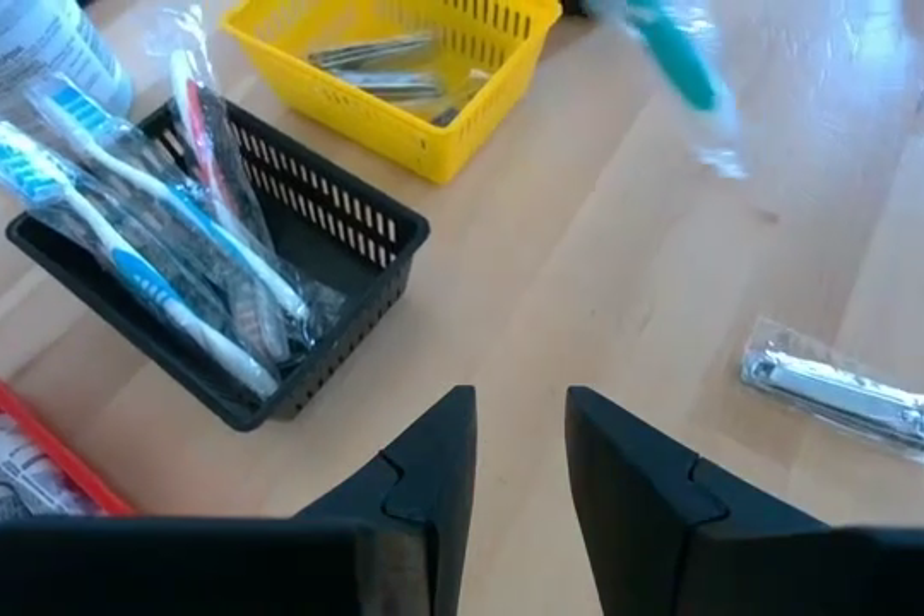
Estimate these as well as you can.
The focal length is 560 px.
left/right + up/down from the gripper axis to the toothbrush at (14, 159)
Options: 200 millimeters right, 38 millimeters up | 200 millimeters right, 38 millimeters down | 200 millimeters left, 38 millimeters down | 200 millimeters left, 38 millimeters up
200 millimeters left, 38 millimeters up
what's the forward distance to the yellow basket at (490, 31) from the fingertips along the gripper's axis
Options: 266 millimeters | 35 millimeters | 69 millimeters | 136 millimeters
266 millimeters
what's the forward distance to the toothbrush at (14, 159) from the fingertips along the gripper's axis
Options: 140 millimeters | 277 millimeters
140 millimeters
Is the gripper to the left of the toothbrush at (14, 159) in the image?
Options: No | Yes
No
